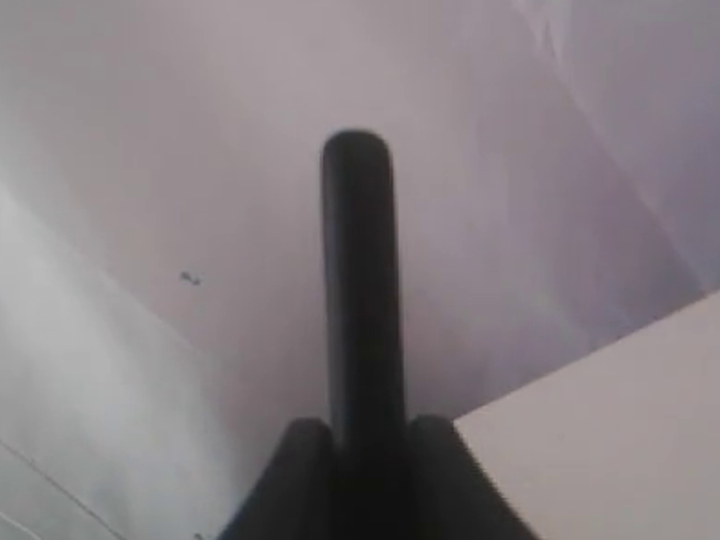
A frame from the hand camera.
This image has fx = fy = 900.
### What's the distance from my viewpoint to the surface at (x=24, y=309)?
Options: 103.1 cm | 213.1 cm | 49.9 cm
49.9 cm

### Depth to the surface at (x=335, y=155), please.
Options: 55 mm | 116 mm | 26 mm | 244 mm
116 mm

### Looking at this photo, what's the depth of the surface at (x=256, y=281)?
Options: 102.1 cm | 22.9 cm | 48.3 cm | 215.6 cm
48.3 cm

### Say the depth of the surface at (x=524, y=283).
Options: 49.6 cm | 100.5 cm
49.6 cm

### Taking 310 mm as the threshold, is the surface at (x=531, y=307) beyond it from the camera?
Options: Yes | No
Yes

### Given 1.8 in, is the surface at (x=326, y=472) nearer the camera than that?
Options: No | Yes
No

